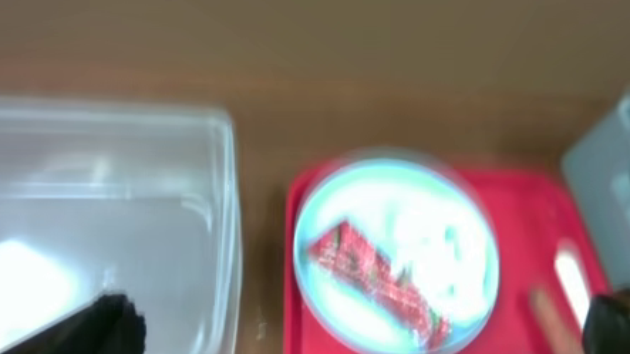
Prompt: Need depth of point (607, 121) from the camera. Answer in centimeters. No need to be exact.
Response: Roughly 44 centimeters from the viewpoint.

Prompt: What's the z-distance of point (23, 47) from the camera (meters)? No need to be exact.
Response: 0.50 meters, roughly.

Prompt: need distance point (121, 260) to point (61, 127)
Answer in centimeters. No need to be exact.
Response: About 12 centimeters.

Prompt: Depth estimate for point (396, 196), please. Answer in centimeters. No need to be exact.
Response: Its depth is about 45 centimeters.

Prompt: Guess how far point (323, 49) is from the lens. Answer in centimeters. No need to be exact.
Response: Approximately 51 centimeters.

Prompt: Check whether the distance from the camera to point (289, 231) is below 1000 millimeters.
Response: Yes.

